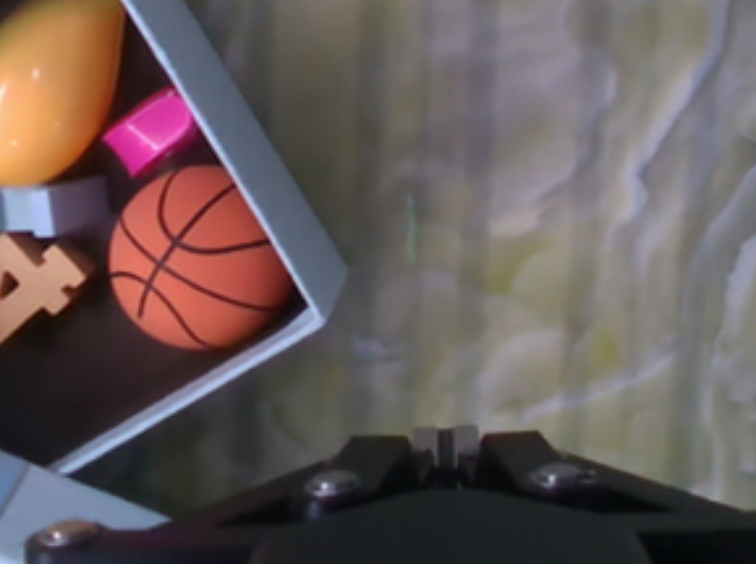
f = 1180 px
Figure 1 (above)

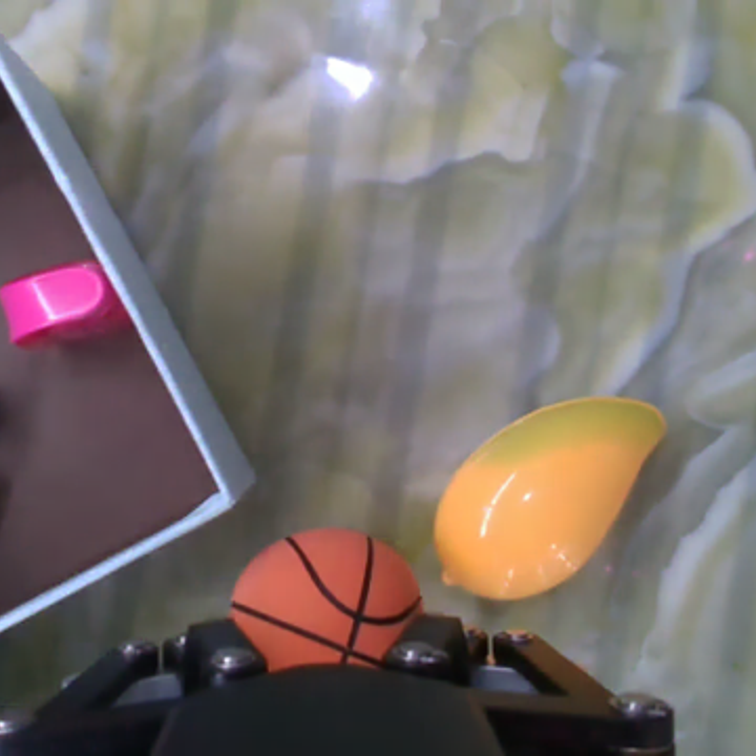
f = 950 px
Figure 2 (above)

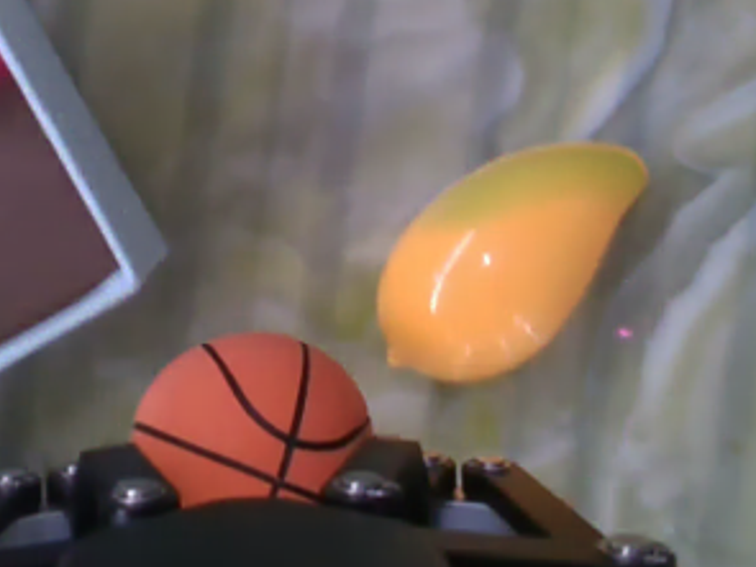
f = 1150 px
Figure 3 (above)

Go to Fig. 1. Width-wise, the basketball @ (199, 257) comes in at 5.0 centimetres.
